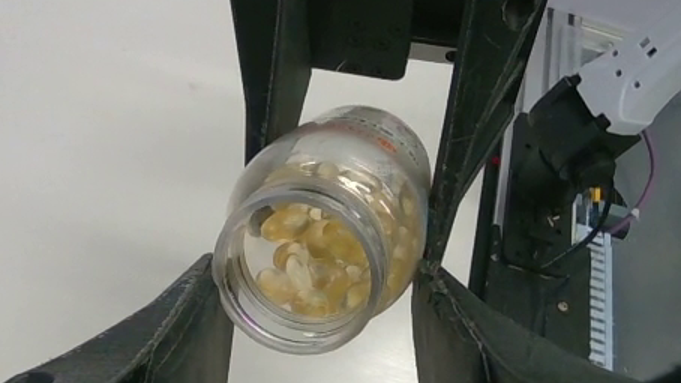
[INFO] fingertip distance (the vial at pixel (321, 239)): 2.3 centimeters
